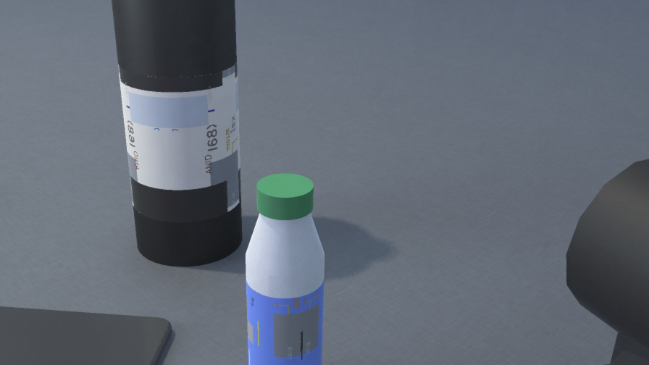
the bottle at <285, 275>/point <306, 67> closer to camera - the bottle at <285, 275>
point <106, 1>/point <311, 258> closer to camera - point <311, 258>
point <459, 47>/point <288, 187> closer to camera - point <288, 187>
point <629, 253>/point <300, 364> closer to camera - point <629, 253>
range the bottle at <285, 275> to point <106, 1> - 133.3 cm
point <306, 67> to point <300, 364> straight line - 74.9 cm
